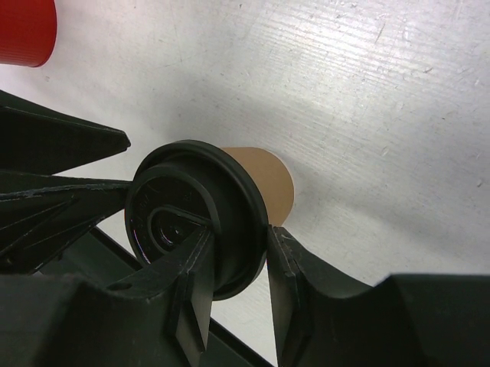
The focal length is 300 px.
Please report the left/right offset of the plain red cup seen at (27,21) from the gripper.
left by 20.9 cm
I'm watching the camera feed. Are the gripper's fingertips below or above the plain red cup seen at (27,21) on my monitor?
below
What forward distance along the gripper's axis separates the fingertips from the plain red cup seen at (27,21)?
22.9 cm
